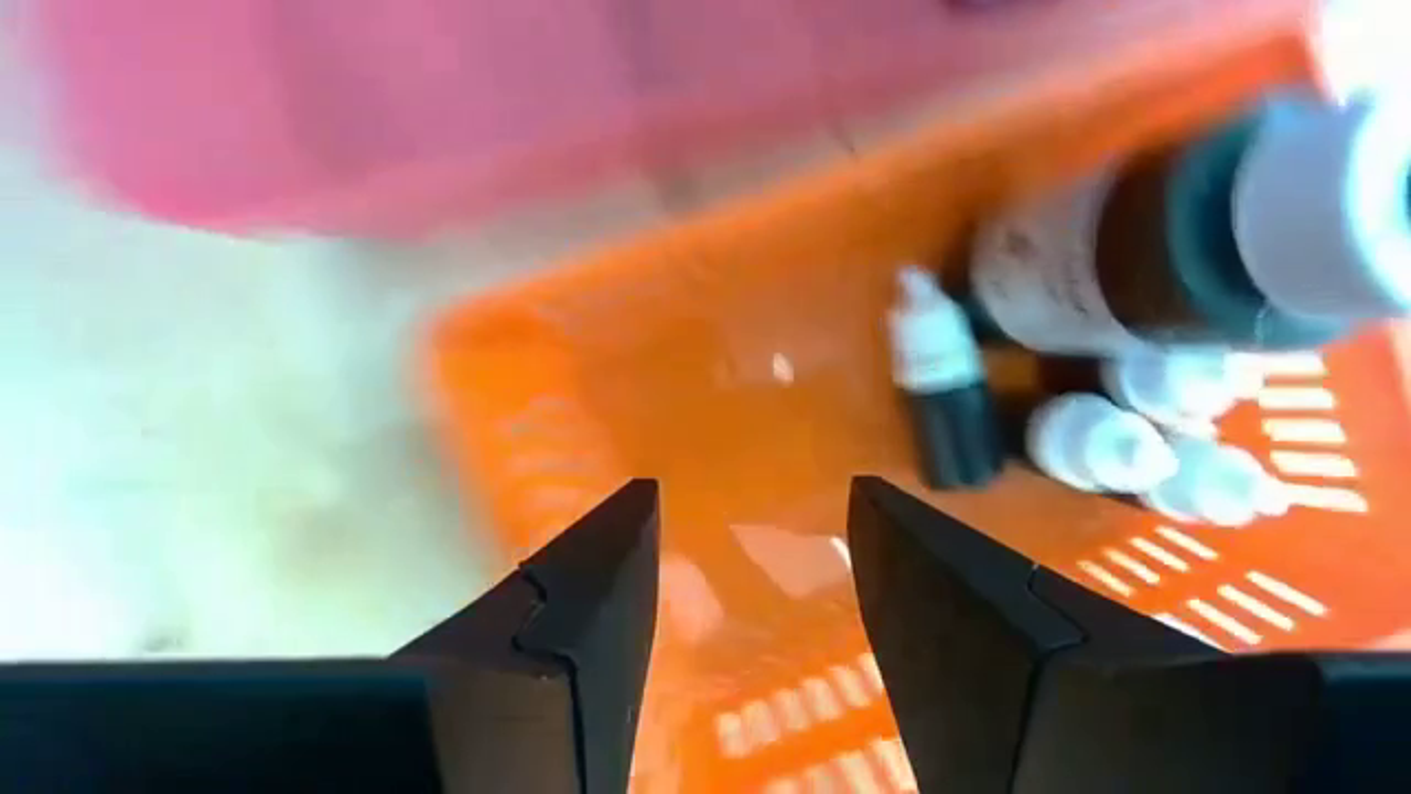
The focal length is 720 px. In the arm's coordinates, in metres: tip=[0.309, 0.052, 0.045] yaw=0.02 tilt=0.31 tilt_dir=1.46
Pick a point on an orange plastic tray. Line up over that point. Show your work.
Orange plastic tray: pixel (662, 420)
Going straight down, the gripper lands at: (738, 461)
Gap right in the picture ~ -0.018 m
Gap up in the picture ~ 0.010 m
Picture right, in the arm's axes = (cos(yaw), sin(yaw)) = (cos(0.02), sin(0.02)) = (1.000, 0.020)
Picture up, in the arm's axes = (-sin(yaw), cos(yaw)) = (-0.020, 1.000)
Move = gap right * picture right + gap up * picture up = -0.018 * (1.000, 0.020) + 0.010 * (-0.020, 1.000) = (-0.018, 0.010) m
Goal = tip + move = (0.309, 0.052) + (-0.018, 0.010) = (0.291, 0.062) m
Length of the move = sqrt((-0.018)**2 + 0.010**2) = 0.021 m
Lined up before the move (within 0.02 m)? 0.021 >= 0.02, so no
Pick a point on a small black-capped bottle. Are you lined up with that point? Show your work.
Small black-capped bottle: pixel (938, 395)
Going straight down, the gripper lands at: (738, 461)
Gap right in the picture ~ 0.041 m
Gap up in the picture ~ 0.016 m
Picture right, in the arm's axes = (cos(yaw), sin(yaw)) = (cos(0.02), sin(0.02)) = (1.000, 0.020)
Picture up, in the arm's axes = (-sin(yaw), cos(yaw)) = (-0.020, 1.000)
Move = gap right * picture right + gap up * picture up = 0.041 * (1.000, 0.020) + 0.016 * (-0.020, 1.000) = (0.041, 0.017) m
Goal = tip + move = (0.309, 0.052) + (0.041, 0.017) = (0.350, 0.069) m
Length of the move = sqrt(0.041**2 + 0.017**2) = 0.044 m
Lined up (within 0.02 m)? 0.044 >= 0.02, so no
